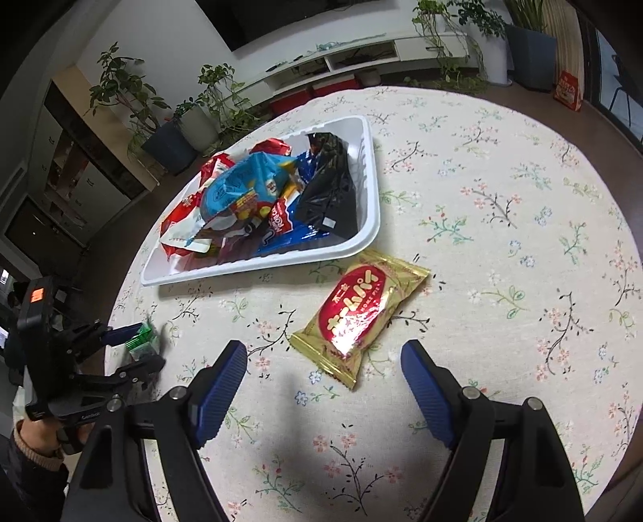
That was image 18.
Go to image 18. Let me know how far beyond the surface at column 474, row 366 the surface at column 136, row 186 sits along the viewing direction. 2109 mm
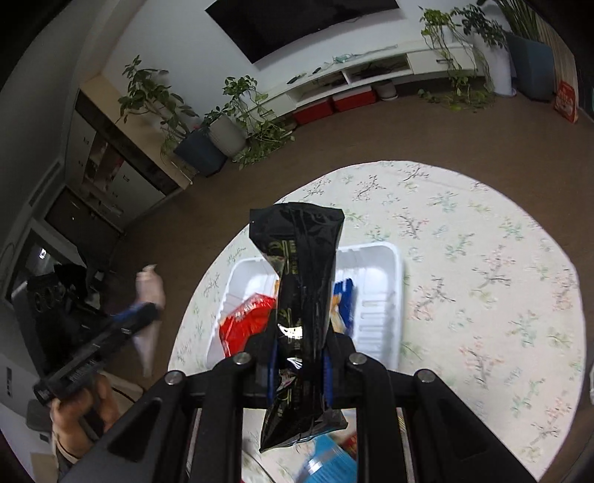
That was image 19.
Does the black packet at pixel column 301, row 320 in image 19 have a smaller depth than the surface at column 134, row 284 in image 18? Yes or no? yes
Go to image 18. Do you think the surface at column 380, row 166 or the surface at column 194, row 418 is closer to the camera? the surface at column 194, row 418
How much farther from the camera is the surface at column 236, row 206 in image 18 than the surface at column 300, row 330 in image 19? 63 mm
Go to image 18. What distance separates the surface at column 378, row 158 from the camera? 222 mm
